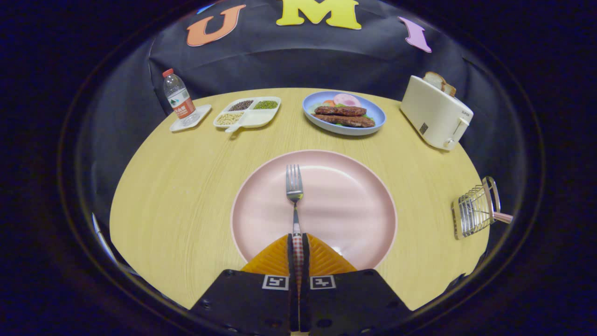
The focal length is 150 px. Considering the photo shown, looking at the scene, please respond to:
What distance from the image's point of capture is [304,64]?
1.476 ft

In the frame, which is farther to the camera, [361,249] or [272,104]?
[272,104]

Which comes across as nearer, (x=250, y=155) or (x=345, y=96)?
(x=250, y=155)

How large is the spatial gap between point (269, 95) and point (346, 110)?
0.28 metres

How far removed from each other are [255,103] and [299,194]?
12.98 inches

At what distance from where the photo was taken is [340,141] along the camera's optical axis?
28.4cm

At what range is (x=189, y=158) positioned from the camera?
254 millimetres

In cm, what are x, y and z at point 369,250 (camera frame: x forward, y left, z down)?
(14.5, -8.1, 11.1)

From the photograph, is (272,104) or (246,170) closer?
(246,170)

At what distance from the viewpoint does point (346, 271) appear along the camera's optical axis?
7.3 centimetres

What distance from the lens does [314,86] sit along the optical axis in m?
0.53

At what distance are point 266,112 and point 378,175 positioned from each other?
0.29m

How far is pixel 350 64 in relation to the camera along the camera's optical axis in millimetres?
429

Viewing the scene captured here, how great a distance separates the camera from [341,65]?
43.9cm

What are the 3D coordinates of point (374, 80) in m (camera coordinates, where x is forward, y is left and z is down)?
(0.474, -0.310, -0.446)

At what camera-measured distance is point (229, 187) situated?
0.22m

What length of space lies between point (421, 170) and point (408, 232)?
158 millimetres
